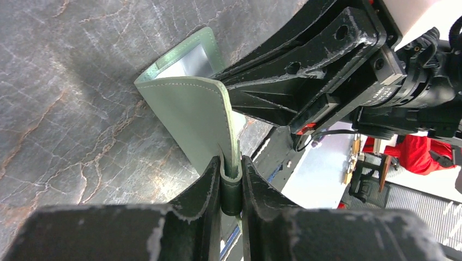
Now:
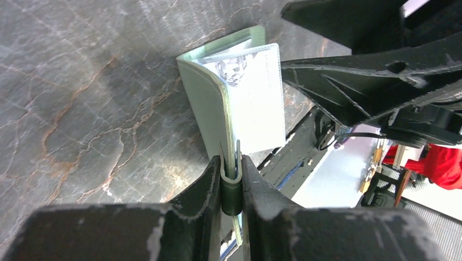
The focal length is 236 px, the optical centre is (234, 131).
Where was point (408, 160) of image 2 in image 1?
[386, 146]
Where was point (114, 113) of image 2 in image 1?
[71, 149]
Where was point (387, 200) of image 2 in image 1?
[373, 186]
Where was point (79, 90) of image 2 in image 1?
[27, 131]
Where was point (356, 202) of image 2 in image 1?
[342, 192]
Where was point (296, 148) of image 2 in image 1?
[273, 152]
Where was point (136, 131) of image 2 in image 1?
[99, 162]
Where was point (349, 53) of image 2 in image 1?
hidden
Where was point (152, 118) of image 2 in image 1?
[115, 147]
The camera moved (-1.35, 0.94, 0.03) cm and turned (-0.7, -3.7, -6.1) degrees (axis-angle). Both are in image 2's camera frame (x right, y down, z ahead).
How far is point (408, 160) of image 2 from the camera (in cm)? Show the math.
Same point in image 1: (386, 146)
Lens distortion: small
Corrected for the turn = (386, 146) rotated by (0.7, 3.7, 6.1) degrees = (406, 161)
Shift in x = 406 - 408 = -2 px, too small to triangulate
Estimated depth ≈ 128.5 cm
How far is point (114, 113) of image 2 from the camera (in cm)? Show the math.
Same point in image 1: (71, 149)
Lens distortion: small
Corrected for the turn = (71, 149) rotated by (0.7, 3.7, 6.1) degrees = (92, 130)
Shift in x = 92 - 114 = -22 px
Pixels from centre = 92 - 234 = -142 px
Depth = (focal length * move right - pixels from centre * move ahead) / shift = (236 * (-1.35) - (-142) * 0.03) / (-22) = (-318.6 - (-4.26)) / (-22) = -314.34 / (-22) = 14.3 cm
